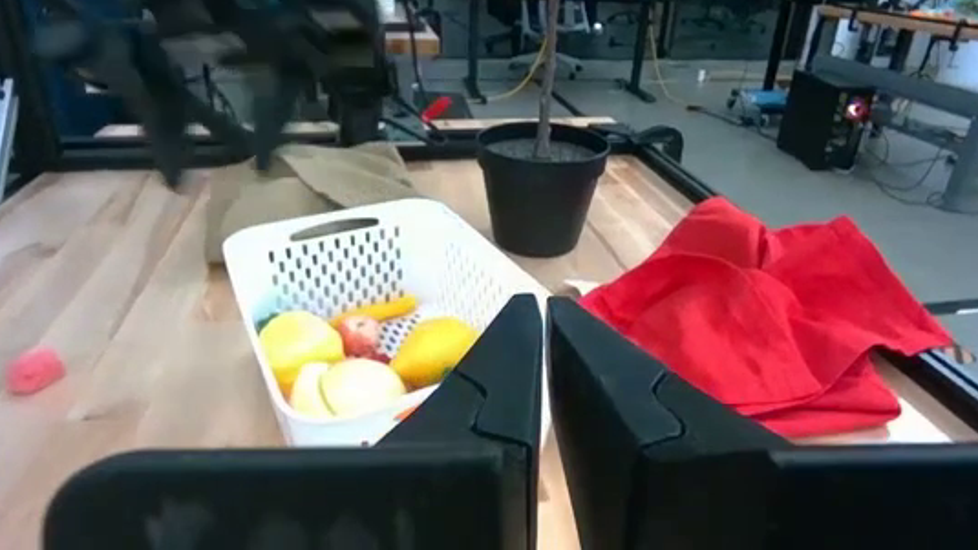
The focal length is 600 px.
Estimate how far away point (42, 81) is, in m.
0.662
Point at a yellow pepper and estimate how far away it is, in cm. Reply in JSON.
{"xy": [399, 306], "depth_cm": 44.8}
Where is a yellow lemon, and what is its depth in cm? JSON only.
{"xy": [302, 340], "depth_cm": 35.2}
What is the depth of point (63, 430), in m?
0.334
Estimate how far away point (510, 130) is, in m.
0.595
